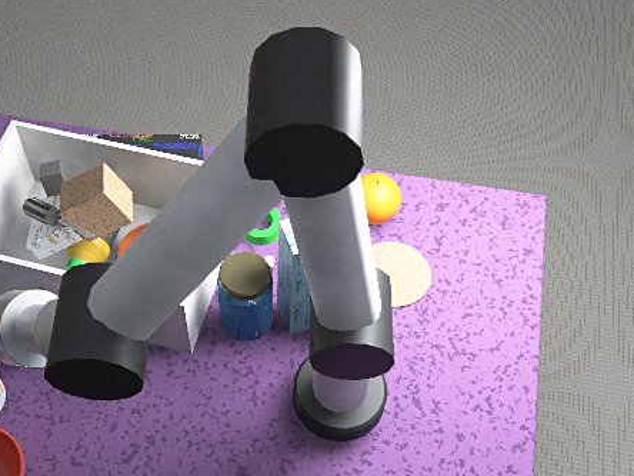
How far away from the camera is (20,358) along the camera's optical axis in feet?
2.729

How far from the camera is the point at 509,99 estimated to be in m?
2.172

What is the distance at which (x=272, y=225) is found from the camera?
1.174 m

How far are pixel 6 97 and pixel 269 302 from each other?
133.9 centimetres

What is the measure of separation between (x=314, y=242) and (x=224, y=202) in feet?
0.362

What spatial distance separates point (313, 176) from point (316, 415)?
44.9 centimetres

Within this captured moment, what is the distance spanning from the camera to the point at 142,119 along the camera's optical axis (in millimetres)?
2094

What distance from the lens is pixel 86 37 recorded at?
223.6cm

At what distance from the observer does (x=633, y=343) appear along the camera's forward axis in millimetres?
1825

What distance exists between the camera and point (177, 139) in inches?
48.07

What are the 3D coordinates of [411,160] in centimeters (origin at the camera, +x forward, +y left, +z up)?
(205.7, -21.0, 17.2)

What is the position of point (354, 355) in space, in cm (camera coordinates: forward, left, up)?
(86.7, -3.6, -11.2)

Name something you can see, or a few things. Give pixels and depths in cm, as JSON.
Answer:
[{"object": "block", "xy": [52, 177], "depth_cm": 109.5}]

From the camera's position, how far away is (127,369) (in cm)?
69.8
